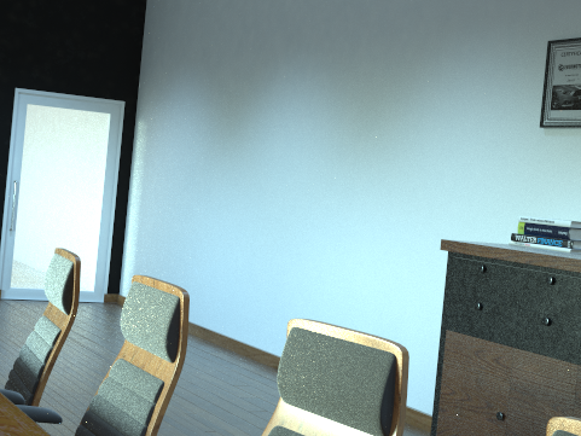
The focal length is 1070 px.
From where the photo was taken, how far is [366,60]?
764cm

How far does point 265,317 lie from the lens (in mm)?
8649

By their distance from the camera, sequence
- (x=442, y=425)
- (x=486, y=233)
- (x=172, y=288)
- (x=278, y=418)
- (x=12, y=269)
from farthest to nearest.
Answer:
(x=12, y=269)
(x=486, y=233)
(x=442, y=425)
(x=172, y=288)
(x=278, y=418)

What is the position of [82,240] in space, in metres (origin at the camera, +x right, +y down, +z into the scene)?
(-2.20, 0.24, 11.19)

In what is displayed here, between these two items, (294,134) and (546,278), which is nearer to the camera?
(546,278)

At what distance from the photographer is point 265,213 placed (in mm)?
8763

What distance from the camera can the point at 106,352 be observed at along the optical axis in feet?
27.3

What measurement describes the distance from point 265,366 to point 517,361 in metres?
3.63

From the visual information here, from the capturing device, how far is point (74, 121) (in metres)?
11.0

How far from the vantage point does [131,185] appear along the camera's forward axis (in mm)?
11344

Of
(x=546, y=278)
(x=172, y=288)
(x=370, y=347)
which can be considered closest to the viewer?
(x=370, y=347)

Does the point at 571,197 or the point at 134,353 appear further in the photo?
the point at 571,197

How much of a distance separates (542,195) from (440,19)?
4.96 ft

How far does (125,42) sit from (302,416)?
918 cm

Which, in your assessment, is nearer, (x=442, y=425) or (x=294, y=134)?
(x=442, y=425)

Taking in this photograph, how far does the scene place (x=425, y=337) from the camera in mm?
6868

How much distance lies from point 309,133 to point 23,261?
13.4ft

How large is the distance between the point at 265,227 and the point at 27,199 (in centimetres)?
328

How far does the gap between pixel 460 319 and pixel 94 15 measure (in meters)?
6.82

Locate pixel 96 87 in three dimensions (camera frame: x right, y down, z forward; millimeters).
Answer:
(-2045, -1373, 11105)

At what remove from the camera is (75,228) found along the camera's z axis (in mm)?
11139

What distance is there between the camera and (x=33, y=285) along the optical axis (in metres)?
11.0

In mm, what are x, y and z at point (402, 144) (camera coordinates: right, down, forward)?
(743, -493, 7207)
